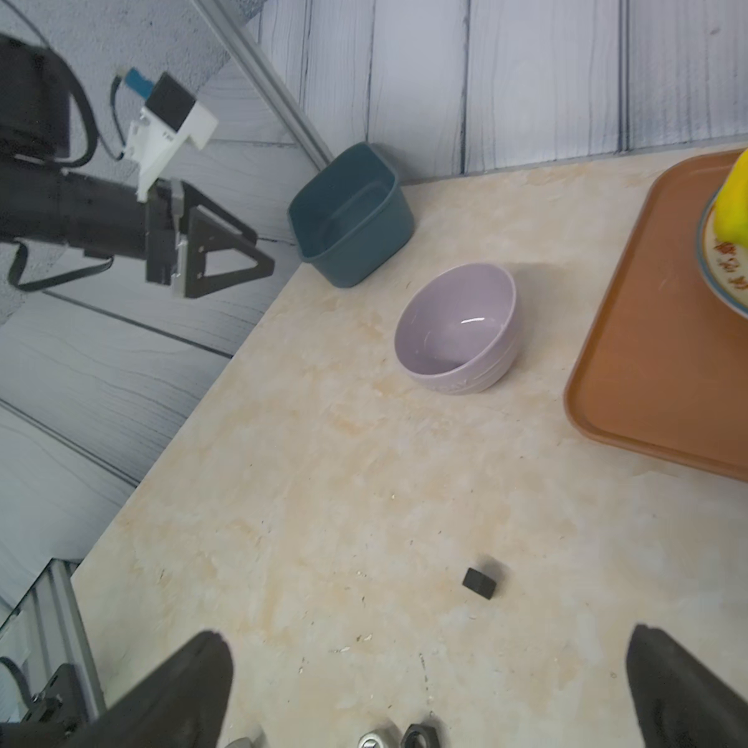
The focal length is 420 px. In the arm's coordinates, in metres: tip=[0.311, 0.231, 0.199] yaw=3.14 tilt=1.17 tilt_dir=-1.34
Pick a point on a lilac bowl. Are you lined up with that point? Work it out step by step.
Lilac bowl: pixel (457, 338)
Where the gripper would land, going straight down: (600, 699)
Gap right in the image: about -0.063 m
Gap up in the image: about 0.260 m
Image right, in the arm's axes = (cos(yaw), sin(yaw)) = (cos(3.14), sin(3.14)) = (-1.000, 0.002)
Image up, in the arm's axes = (-sin(yaw), cos(yaw)) = (-0.002, -1.000)
Move = gap right * image right + gap up * image up = -0.063 * (-1.000, 0.002) + 0.260 * (-0.002, -1.000) = (0.062, -0.260) m
Target = tip + move = (0.311, 0.231) + (0.062, -0.260) = (0.373, -0.029) m
Distance to move = sqrt(0.062^2 + (-0.260)^2) = 0.267 m
Lined up (within 0.02 m)? 0.267 >= 0.02, so no
